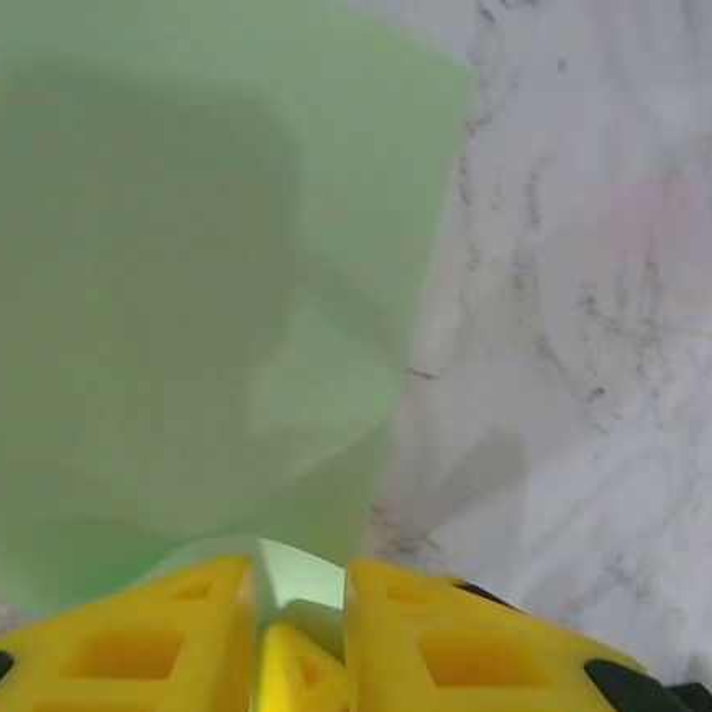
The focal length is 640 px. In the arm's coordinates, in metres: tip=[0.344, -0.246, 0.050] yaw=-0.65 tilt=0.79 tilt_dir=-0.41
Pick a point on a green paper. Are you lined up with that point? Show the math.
Green paper: pixel (205, 181)
Spot straight below the gripper: (158, 497)
Offset right in the picture ≈ 0.012 m
Offset up in the picture ≈ 0.057 m
Picture right, in the arm's axes = (cos(yaw), sin(yaw)) = (cos(-0.65), sin(-0.65)) = (0.796, -0.605)
Picture up, in the arm's axes = (-sin(yaw), cos(yaw)) = (0.605, 0.796)
Move = offset right * picture right + offset up * picture up = 0.012 * (0.796, -0.605) + 0.057 * (0.605, 0.796) = (0.044, 0.038) m
Goal = tip + move = (0.344, -0.246) + (0.044, 0.038) = (0.388, -0.208) m
Length of the move = sqrt(0.044^2 + 0.038^2) = 0.058 m
Lined up (within 0.02 m)? 0.058 >= 0.02, so no
